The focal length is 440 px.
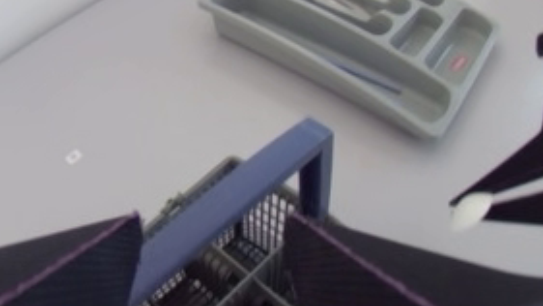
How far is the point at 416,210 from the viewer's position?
425mm

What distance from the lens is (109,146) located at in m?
0.47

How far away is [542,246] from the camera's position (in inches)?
15.44

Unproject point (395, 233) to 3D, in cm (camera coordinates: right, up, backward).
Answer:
(12.1, -7.8, -40.9)

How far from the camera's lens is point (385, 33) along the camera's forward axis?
0.57 m

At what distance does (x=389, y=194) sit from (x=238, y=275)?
0.22 metres

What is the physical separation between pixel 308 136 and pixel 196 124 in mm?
304

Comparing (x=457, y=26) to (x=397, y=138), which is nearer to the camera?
(x=397, y=138)

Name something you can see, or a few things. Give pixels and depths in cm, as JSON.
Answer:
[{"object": "organizer", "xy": [358, 2], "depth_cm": 64.0}]

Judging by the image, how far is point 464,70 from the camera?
53.7cm

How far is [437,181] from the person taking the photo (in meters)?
0.45

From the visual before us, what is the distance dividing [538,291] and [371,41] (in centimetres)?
50.6

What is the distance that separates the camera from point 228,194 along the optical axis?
0.18 metres

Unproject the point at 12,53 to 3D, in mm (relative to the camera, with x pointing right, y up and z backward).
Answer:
(-412, 157, -600)

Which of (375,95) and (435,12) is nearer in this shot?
(375,95)

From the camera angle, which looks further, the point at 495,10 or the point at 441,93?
the point at 495,10

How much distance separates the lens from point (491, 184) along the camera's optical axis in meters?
0.22

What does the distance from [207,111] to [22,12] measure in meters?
0.36
